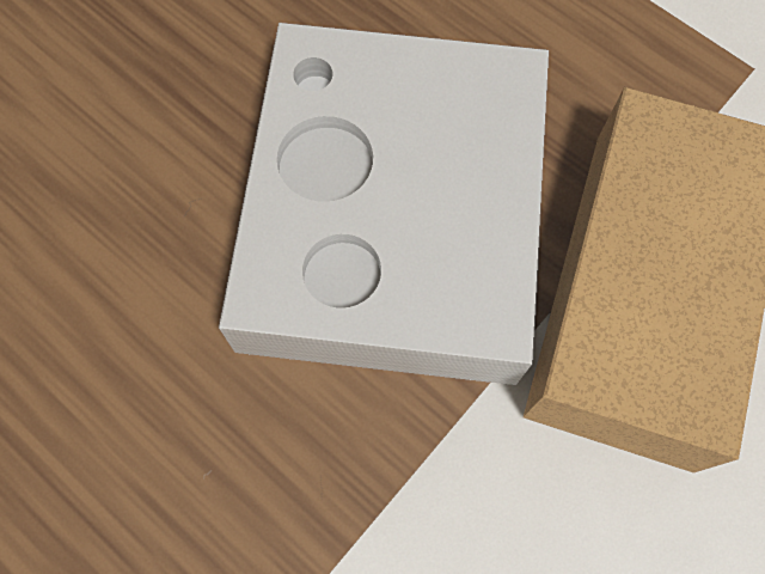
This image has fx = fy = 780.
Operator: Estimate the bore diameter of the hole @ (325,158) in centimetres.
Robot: 3.1
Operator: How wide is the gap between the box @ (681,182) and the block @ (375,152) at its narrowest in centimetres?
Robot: 0.5
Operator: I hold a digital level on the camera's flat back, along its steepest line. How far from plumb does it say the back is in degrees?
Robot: 70
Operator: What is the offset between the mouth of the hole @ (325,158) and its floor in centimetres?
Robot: 0.7
